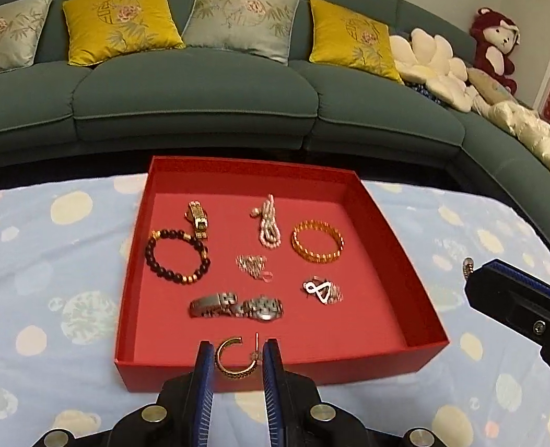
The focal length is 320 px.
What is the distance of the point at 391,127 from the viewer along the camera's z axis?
1016mm

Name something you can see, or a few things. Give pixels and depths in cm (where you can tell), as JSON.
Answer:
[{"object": "gold hoop earring", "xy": [237, 359]}, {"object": "red tray", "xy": [309, 334], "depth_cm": 25.3}, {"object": "beaded bracelet", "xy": [178, 255]}, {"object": "silver watch", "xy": [237, 306], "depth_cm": 25.6}, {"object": "gold bangle", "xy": [317, 241]}]

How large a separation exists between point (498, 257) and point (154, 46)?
1.160 meters

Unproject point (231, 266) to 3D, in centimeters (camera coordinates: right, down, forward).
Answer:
(-4.0, 3.9, 29.4)

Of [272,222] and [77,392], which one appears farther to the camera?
[272,222]

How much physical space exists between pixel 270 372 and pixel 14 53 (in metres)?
1.313

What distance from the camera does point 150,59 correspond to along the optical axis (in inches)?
35.10

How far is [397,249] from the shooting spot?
29.7 cm

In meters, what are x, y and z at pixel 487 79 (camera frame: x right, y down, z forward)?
(1.255, -0.890, 1.465)

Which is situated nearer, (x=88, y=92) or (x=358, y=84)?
(x=88, y=92)

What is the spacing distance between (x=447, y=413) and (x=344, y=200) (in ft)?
0.894

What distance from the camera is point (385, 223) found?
319mm

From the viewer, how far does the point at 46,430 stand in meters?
0.141

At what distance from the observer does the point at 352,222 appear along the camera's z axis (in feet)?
1.267

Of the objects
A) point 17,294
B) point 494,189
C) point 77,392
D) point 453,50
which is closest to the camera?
point 77,392

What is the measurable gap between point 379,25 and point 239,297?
60.82 inches

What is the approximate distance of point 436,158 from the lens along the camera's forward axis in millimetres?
1202

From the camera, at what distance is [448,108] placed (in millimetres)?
1270
